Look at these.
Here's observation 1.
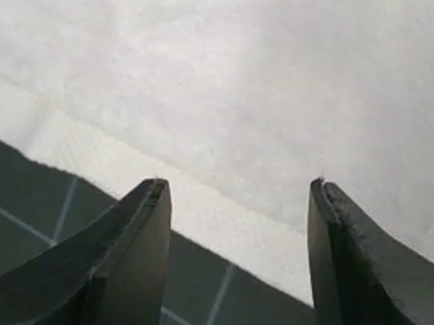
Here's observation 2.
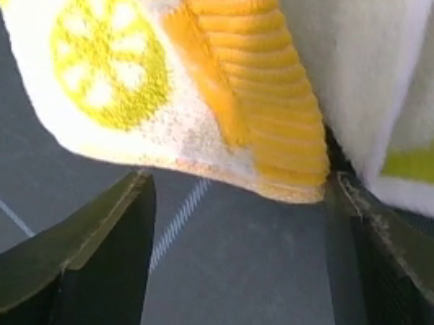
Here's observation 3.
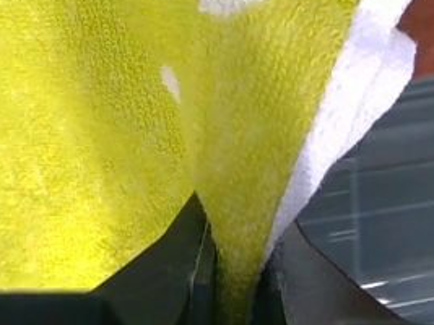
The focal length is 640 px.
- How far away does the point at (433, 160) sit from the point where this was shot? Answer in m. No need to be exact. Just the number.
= 0.34
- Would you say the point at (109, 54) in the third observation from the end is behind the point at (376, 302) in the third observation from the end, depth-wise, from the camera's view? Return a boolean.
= true
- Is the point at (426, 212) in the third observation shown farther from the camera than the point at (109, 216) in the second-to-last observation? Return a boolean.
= true
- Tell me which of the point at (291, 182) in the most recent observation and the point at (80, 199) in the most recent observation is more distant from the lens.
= point at (80, 199) in the most recent observation
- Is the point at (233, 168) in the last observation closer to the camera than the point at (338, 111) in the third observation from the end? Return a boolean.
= true
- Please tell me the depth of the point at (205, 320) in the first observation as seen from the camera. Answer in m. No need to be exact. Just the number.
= 0.34
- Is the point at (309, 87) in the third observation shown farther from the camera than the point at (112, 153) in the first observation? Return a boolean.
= false
